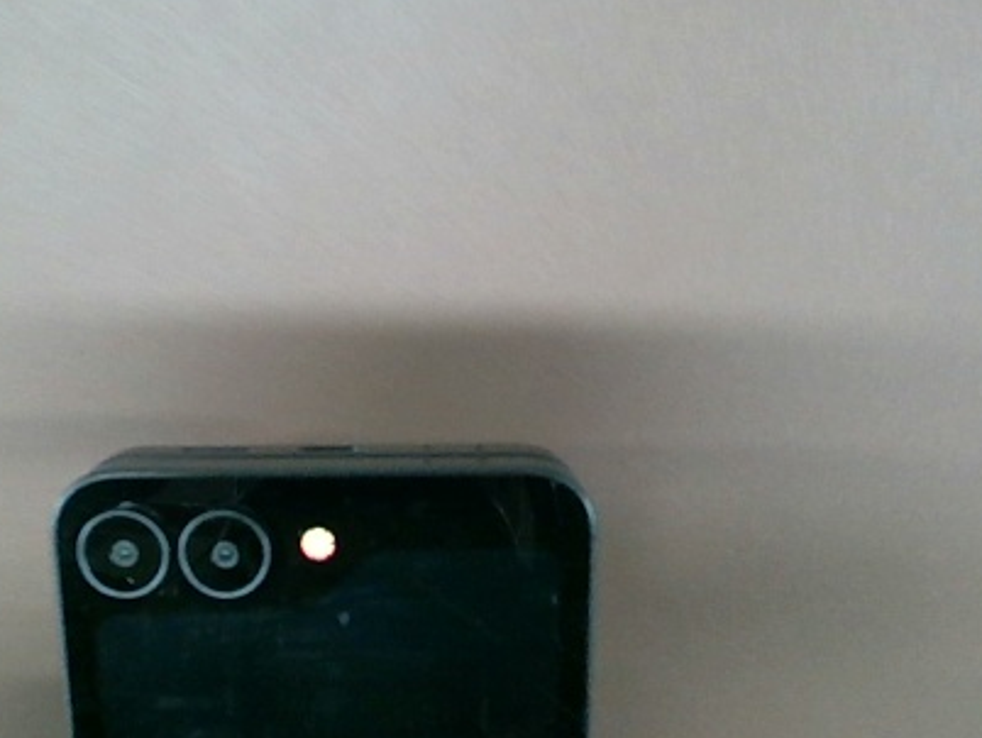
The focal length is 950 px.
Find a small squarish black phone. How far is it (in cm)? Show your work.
Position in the image: (330, 641)
Endpoints: (74, 728), (585, 728)
Apparent size = 585 - 74 = 511 px
Physical size: about 6.9 cm
Distance = focal length * physical size / apparent size = 950 * 6.9 / 511 = 12.8 cm
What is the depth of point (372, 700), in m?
0.128
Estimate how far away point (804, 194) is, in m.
0.184
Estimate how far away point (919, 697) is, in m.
0.216
